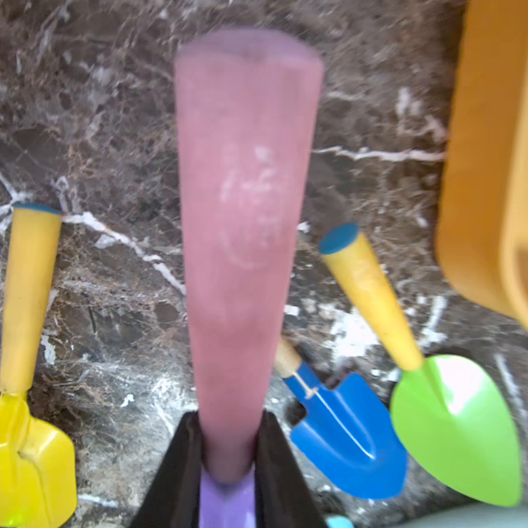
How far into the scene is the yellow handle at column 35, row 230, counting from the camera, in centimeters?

17.2

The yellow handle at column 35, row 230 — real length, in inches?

4.0

